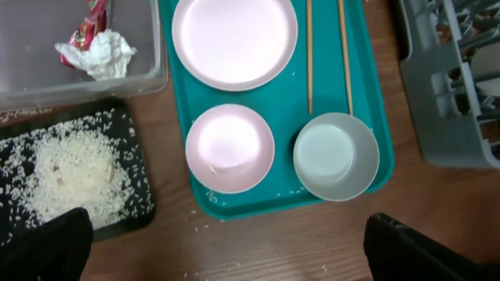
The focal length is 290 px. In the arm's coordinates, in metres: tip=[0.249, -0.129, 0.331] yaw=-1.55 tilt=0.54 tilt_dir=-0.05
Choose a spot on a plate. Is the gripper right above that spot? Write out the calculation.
Plate: at (233, 28)
Where the gripper would land: (219, 164)
Error right in the picture ≈ 0.019 m
Error up in the picture ≈ 0.206 m
Picture right, in the arm's axes = (cos(yaw), sin(yaw)) = (cos(-1.55), sin(-1.55)) = (0.021, -1.000)
Picture up, in the arm's axes = (-sin(yaw), cos(yaw)) = (1.000, 0.021)
Move = error right × picture right + error up × picture up = 0.019 × (0.021, -1.000) + 0.206 × (1.000, 0.021) = (0.206, -0.015) m
New position = tip + move = (0.249, -0.129) + (0.206, -0.015) = (0.455, -0.144) m
Length of the move = √(0.206² + (-0.015)²) = 0.207 m
Lined up (within 0.02 m)? 0.207 ≥ 0.02, so no
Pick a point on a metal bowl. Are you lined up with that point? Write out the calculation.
Metal bowl: at (335, 155)
Where the gripper would land: (219, 164)
Error right in the picture ≈ 0.175 m
Error up in the picture ≈ 0.013 m
Picture right, in the arm's axes = (cos(yaw), sin(yaw)) = (cos(-1.55), sin(-1.55)) = (0.021, -1.000)
Picture up, in the arm's axes = (-sin(yaw), cos(yaw)) = (1.000, 0.021)
Move = error right × picture right + error up × picture up = 0.175 × (0.021, -1.000) + 0.013 × (1.000, 0.021) = (0.017, -0.175) m
New position = tip + move = (0.249, -0.129) + (0.017, -0.175) = (0.266, -0.304) m
Length of the move = √(0.017² + (-0.175)²) = 0.176 m
Lined up (within 0.02 m)? 0.176 ≥ 0.02, so no
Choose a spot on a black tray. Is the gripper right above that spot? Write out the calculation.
Black tray: at (143, 210)
Where the gripper would land: (219, 164)
Error right in the picture ≈ -0.113 m
Error up in the picture ≈ -0.071 m
Picture right, in the arm's axes = (cos(yaw), sin(yaw)) = (cos(-1.55), sin(-1.55)) = (0.021, -1.000)
Picture up, in the arm's axes = (-sin(yaw), cos(yaw)) = (1.000, 0.021)
Move = error right × picture right + error up × picture up = -0.113 × (0.021, -1.000) + (-0.071) × (1.000, 0.021) = (-0.073, 0.112) m
New position = tip + move = (0.249, -0.129) + (-0.073, 0.112) = (0.176, -0.017) m
Length of the move = √((-0.073)² + 0.112²) = 0.134 m
Lined up (within 0.02 m)? 0.134 ≥ 0.02, so no
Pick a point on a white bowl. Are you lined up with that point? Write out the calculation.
White bowl: at (229, 147)
Where the gripper would land: (219, 164)
Error right in the picture ≈ 0.013 m
Error up in the picture ≈ 0.024 m
Picture right, in the arm's axes = (cos(yaw), sin(yaw)) = (cos(-1.55), sin(-1.55)) = (0.021, -1.000)
Picture up, in the arm's axes = (-sin(yaw), cos(yaw)) = (1.000, 0.021)
Move = error right × picture right + error up × picture up = 0.013 × (0.021, -1.000) + 0.024 × (1.000, 0.021) = (0.024, -0.012) m
New position = tip + move = (0.249, -0.129) + (0.024, -0.012) = (0.273, -0.141) m
Length of the move = √(0.024² + (-0.012)²) = 0.027 m
Lined up (within 0.02 m)? 0.027 ≥ 0.02, so no
